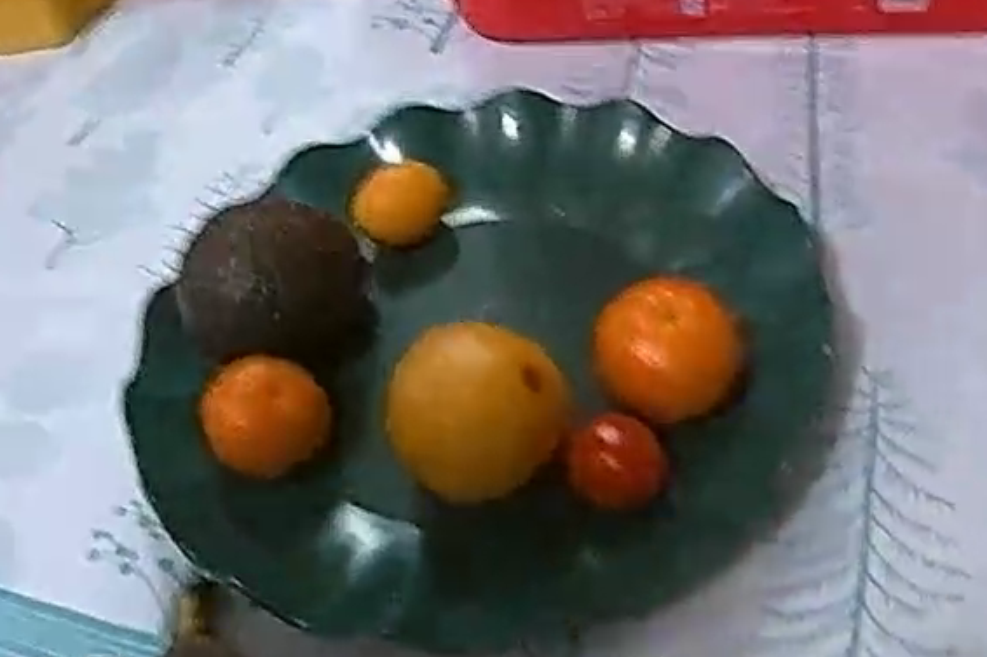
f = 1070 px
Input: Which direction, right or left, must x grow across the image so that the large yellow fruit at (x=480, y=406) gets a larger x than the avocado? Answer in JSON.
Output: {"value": "right"}
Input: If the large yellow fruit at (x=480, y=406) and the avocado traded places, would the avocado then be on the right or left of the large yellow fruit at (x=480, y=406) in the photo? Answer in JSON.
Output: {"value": "right"}
